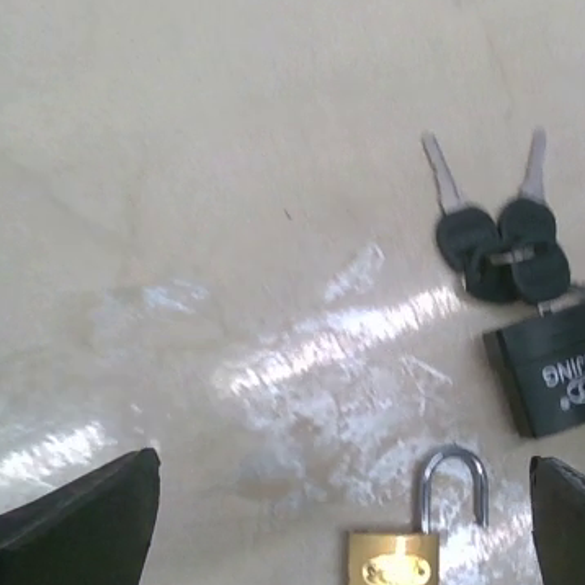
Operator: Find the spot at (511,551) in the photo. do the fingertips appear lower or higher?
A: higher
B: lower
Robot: A: higher
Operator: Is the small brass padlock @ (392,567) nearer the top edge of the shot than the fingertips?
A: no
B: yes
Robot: A: no
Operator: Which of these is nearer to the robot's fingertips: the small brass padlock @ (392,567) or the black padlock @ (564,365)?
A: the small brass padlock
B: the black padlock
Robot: A: the small brass padlock
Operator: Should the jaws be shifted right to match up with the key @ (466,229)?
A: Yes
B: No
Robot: A: Yes
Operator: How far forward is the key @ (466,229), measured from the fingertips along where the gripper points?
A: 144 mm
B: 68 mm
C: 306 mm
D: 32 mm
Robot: A: 144 mm
